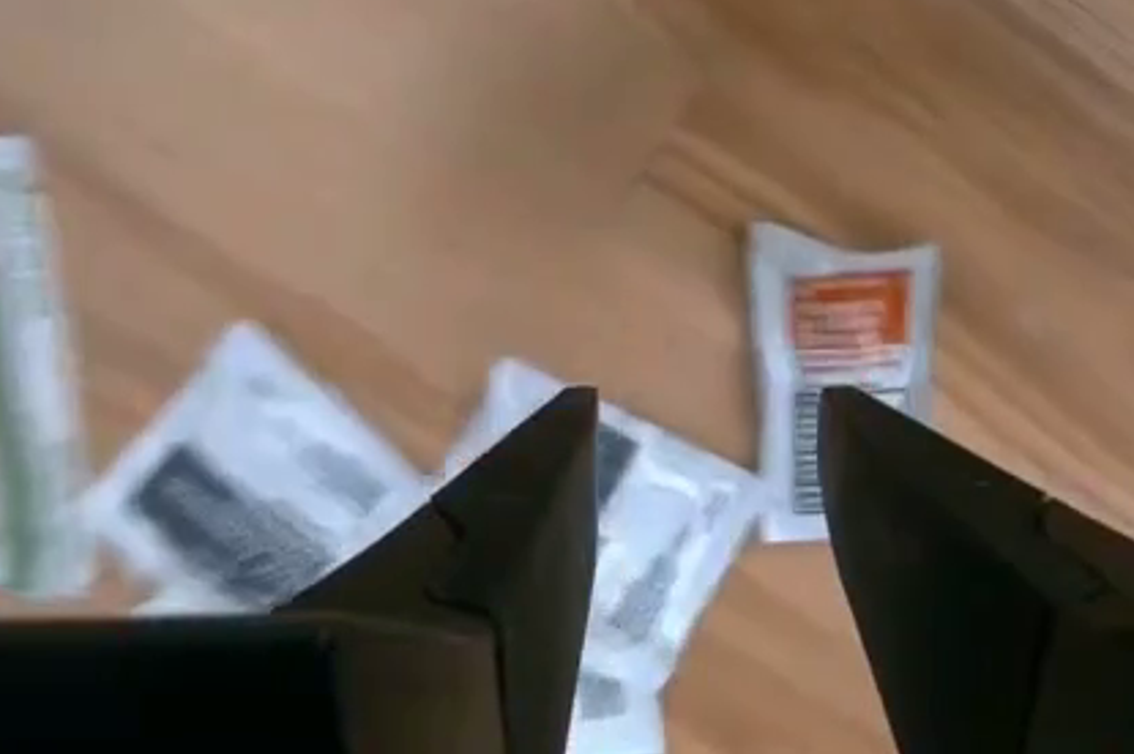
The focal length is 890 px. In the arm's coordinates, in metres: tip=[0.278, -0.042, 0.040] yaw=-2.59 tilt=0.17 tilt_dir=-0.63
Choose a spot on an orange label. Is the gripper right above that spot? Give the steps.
Orange label: pixel (845, 353)
Going straight down, the gripper lands at: (710, 318)
Gap right in the picture ≈ 0.025 m
Gap up in the picture ≈ -0.007 m
Picture right, in the arm's axes = (cos(yaw), sin(yaw)) = (cos(-2.59), sin(-2.59)) = (-0.852, -0.524)
Picture up, in the arm's axes = (-sin(yaw), cos(yaw)) = (0.524, -0.852)
Move = gap right * picture right + gap up * picture up = 0.025 * (-0.852, -0.524) + (-0.007) * (0.524, -0.852) = (-0.025, -0.007) m
Target = tip + move = (0.278, -0.042) + (-0.025, -0.007) = (0.253, -0.049) m
Length of the move = sqrt((-0.025)^2 + (-0.007)^2) = 0.026 m
Lined up (within 0.02 m)? 0.026 >= 0.02, so no
